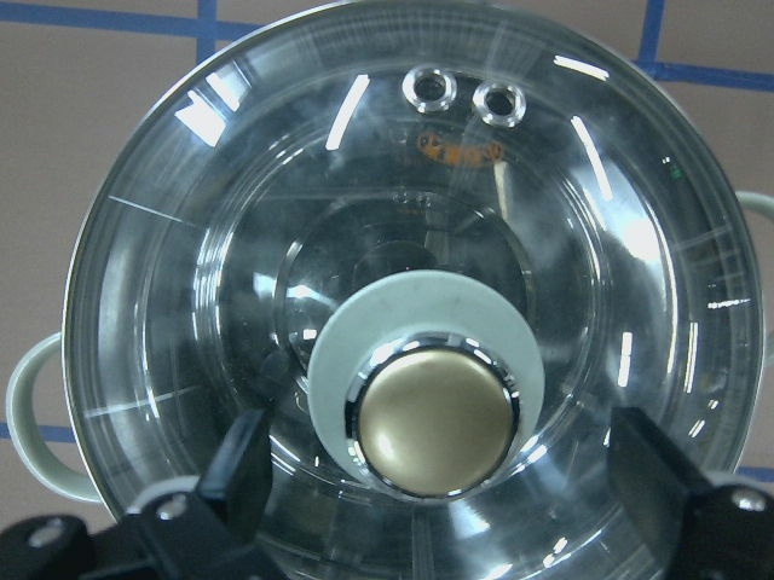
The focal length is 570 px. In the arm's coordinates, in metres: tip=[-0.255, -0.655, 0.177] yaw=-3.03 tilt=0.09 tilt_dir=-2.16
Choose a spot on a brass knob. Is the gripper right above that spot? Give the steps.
Brass knob: at (433, 423)
Spot straight below the gripper: (437, 425)
Gap right in the image ≈ -0.003 m
Gap up in the image ≈ 0.008 m
Image right, in the arm's axes = (cos(yaw), sin(yaw)) = (cos(-3.03), sin(-3.03)) = (-0.994, -0.111)
Image up, in the arm's axes = (-sin(yaw), cos(yaw)) = (0.111, -0.994)
Move = gap right × image right + gap up × image up = -0.003 × (-0.994, -0.111) + 0.008 × (0.111, -0.994) = (0.004, -0.008) m
New position = tip + move = (-0.255, -0.655) + (0.004, -0.008) = (-0.251, -0.663) m
Distance to move = √(0.004² + (-0.008)²) = 0.009 m
Lined up (within 0.02 m)? 0.009 < 0.02, so yes
